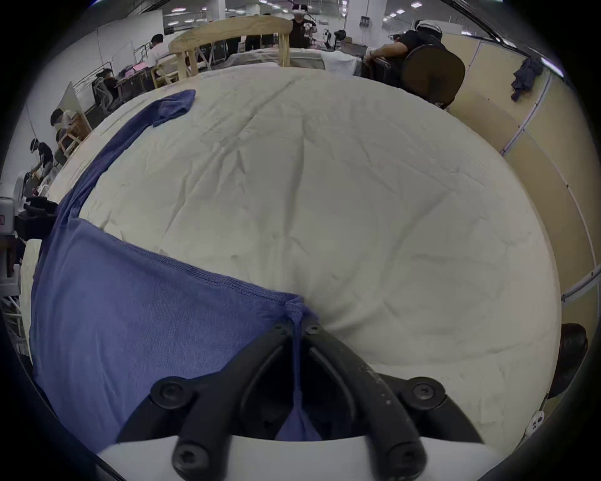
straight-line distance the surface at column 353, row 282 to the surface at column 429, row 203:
128 millimetres
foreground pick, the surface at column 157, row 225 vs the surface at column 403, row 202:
The surface at column 157, row 225
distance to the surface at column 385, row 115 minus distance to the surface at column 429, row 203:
101 millimetres
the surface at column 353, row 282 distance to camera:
114 millimetres
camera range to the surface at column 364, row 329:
100 millimetres
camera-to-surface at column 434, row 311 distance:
105 millimetres
